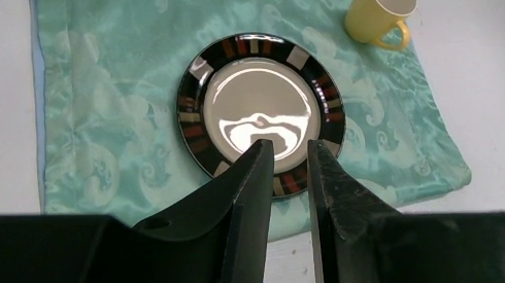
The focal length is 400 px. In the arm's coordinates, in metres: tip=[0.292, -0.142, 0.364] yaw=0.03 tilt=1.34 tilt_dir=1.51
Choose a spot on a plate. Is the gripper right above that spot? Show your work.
Plate: pixel (258, 112)
Where the gripper would land: (182, 241)
Offset right in the picture ~ 0.077 m
Offset up in the picture ~ 0.164 m
Picture right, in the arm's axes = (cos(yaw), sin(yaw)) = (cos(0.03), sin(0.03)) = (1.000, 0.030)
Picture up, in the arm's axes = (-sin(yaw), cos(yaw)) = (-0.030, 1.000)
Move = offset right * picture right + offset up * picture up = 0.077 * (1.000, 0.030) + 0.164 * (-0.030, 1.000) = (0.072, 0.166) m
New position = tip + move = (0.292, -0.142) + (0.072, 0.166) = (0.364, 0.024) m
Length of the move = sqrt(0.072**2 + 0.166**2) = 0.181 m
Lined up (within 0.02 m)? 0.181 >= 0.02, so no
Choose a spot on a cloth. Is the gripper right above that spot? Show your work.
Cloth: pixel (105, 56)
Where the gripper would land: (182, 241)
Offset right in the picture ~ -0.115 m
Offset up in the picture ~ 0.205 m
Picture right, in the arm's axes = (cos(yaw), sin(yaw)) = (cos(0.03), sin(0.03)) = (1.000, 0.030)
Picture up, in the arm's axes = (-sin(yaw), cos(yaw)) = (-0.030, 1.000)
Move = offset right * picture right + offset up * picture up = -0.115 * (1.000, 0.030) + 0.205 * (-0.030, 1.000) = (-0.121, 0.202) m
New position = tip + move = (0.292, -0.142) + (-0.121, 0.202) = (0.171, 0.060) m
Length of the move = sqrt((-0.121)**2 + 0.202**2) = 0.235 m
Lined up (within 0.02 m)? 0.235 >= 0.02, so no
